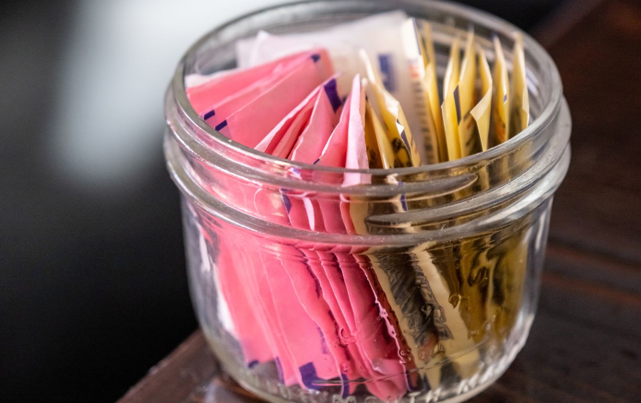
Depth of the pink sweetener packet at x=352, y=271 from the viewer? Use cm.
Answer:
Approx. 17.7cm.
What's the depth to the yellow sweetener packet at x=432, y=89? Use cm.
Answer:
Approx. 19.1cm.
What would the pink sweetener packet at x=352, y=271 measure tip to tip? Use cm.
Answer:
Approx. 5.8cm.
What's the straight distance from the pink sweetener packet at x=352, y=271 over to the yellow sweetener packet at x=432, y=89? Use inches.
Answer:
Approx. 1.6in.
